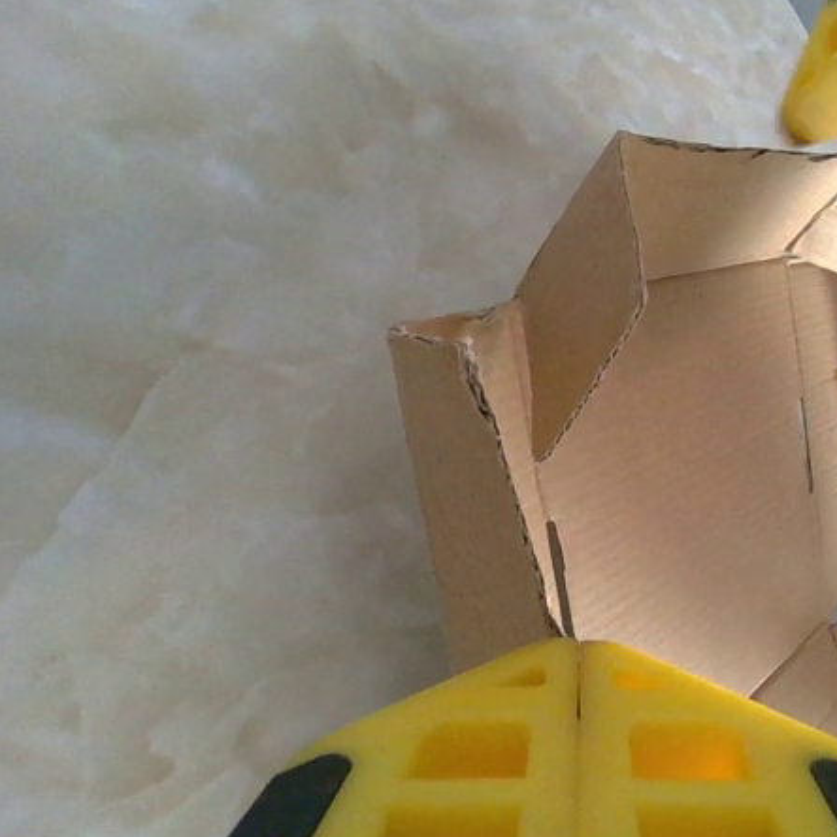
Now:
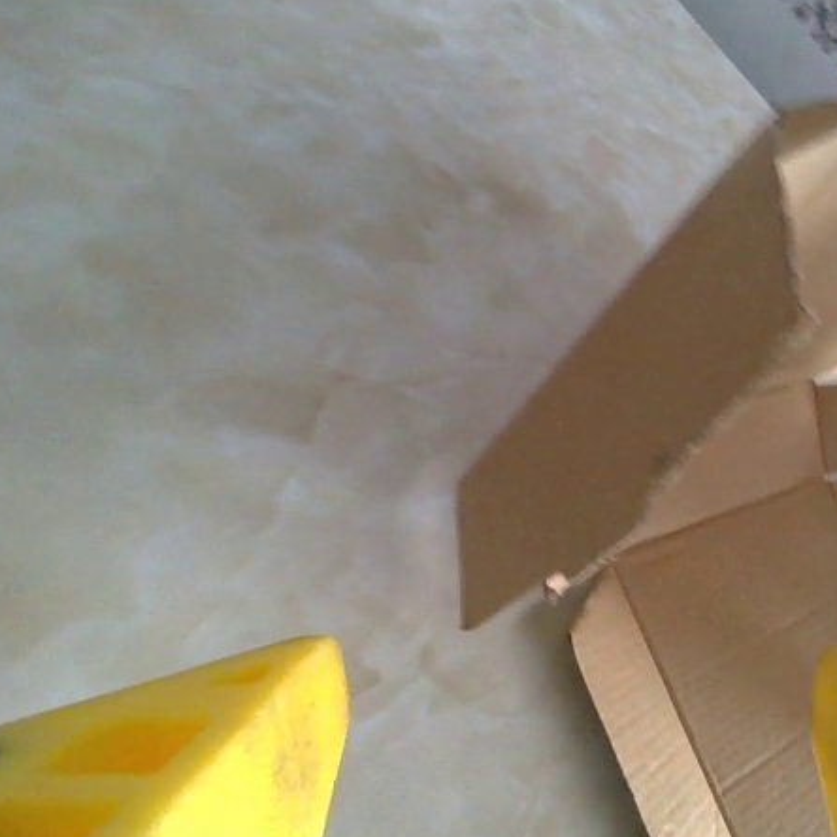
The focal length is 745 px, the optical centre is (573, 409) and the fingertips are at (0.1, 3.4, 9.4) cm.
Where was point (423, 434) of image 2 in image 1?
[296, 428]
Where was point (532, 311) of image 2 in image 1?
[474, 273]
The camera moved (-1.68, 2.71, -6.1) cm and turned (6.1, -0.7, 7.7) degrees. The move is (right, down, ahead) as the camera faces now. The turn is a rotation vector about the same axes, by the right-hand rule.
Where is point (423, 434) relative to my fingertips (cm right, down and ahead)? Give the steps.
Same point in image 1: (296, 428)
Lens distortion: small
With the camera's turn undone = (296, 428) rotated by (-6.1, 0.7, -7.7) degrees = (314, 544)
Disparity in y = 544 − 434 = 110 px
Pixels from centre = 544 − 409 = 135 px
Depth = (focal length × move down − pixels from centre × move ahead) ÷ disparity = (745 × 2.71 − 135 × (-6.1)) ÷ 110 = (2018.95 − (-823.5)) ÷ 110 = 2842.45 ÷ 110 = 25.8 cm
Right of the camera = (x − centre x) × depth ÷ focal length = (423 − 573) × 25.8 ÷ 745 = -5.2 cm
Down from the camera = (y − centre y) × depth ÷ focal length = (434 − 409) × 25.8 ÷ 745 = 0.9 cm
From the fingertips = (right, down, depth) − fingertips = (-5.2, 0.9, 25.8) − (0.1, 3.4, 9.4) = (-5.3, -2.5, 16.4) cm
Between the fingers? no
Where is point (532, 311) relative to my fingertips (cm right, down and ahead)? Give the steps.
Same point in image 1: (474, 273)
Lens distortion: small
With the camera's turn undone = (474, 273) rotated by (-6.1, 0.7, -7.7) degrees = (473, 367)
Disparity in x = 473 − 532 = -59 px
Pixels from centre = 473 − 573 = -100 px
Depth = (focal length × move right − pixels from centre × move ahead) ÷ disparity = (745 × (-1.68) − (-100) × (-6.1)) ÷ (-59) = (-1251.6 − 610) ÷ (-59) = -1861.6 ÷ (-59) = 31.6 cm
Right of the camera = (x − centre x) × depth ÷ focal length = (532 − 573) × 31.6 ÷ 745 = -1.7 cm
Down from the camera = (y − centre y) × depth ÷ focal length = (311 − 409) × 31.6 ÷ 745 = -4.2 cm
From the fingertips = (right, down, depth) − fingertips = (-1.7, -4.2, 31.6) − (0.1, 3.4, 9.4) = (-1.8, -7.6, 22.2) cm
Between the fingers? no
